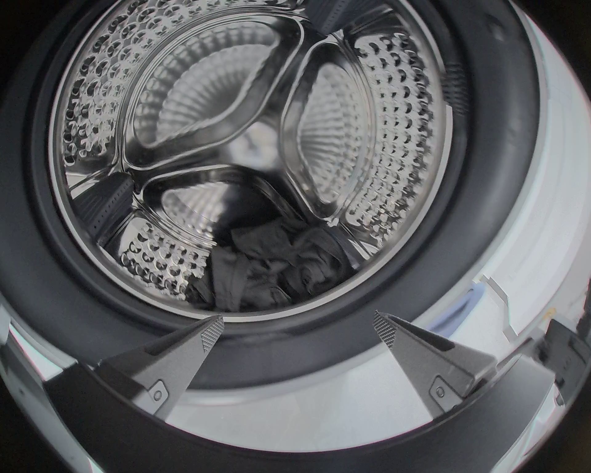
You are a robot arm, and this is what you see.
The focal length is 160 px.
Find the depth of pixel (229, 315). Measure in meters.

0.156 m.

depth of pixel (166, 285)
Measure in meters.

0.207 m.

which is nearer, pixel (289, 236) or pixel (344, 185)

Pixel (289, 236).

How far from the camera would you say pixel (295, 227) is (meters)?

0.221 m.

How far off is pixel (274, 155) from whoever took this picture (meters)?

0.251 m.

